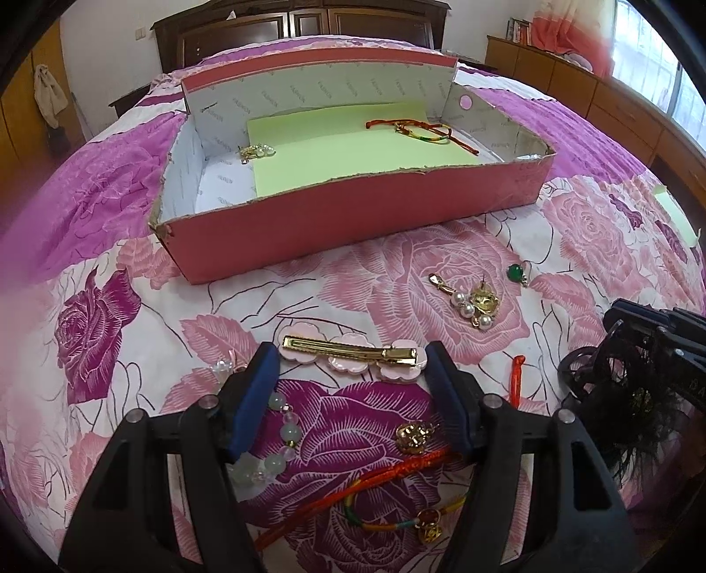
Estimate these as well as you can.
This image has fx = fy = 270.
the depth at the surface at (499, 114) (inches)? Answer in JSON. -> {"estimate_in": 7.8}
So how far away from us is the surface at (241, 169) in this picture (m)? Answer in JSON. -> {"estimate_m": 0.197}
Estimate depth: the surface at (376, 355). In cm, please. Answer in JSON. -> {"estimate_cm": 10.9}
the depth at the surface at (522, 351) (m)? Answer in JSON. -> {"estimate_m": 0.109}
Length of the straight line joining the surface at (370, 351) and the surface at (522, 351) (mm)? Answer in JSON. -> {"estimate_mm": 75}
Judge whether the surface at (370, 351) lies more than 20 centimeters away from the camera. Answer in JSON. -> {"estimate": false}
